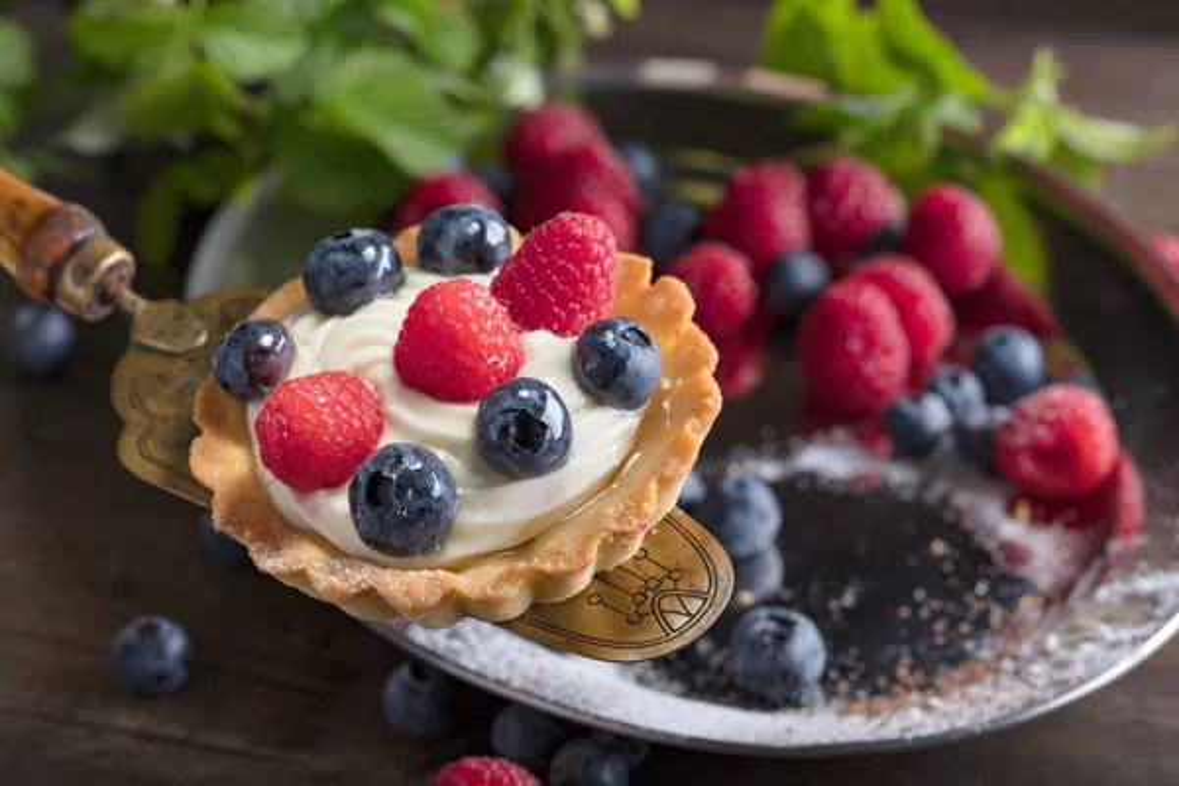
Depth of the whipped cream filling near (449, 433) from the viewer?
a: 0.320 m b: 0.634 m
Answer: a: 0.320 m
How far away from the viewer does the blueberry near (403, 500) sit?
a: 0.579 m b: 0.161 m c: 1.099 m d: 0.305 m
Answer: d: 0.305 m
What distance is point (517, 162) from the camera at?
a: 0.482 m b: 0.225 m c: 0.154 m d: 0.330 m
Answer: a: 0.482 m
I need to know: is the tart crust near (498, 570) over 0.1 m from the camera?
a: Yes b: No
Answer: a: Yes
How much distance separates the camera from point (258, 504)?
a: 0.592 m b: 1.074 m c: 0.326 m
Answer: c: 0.326 m
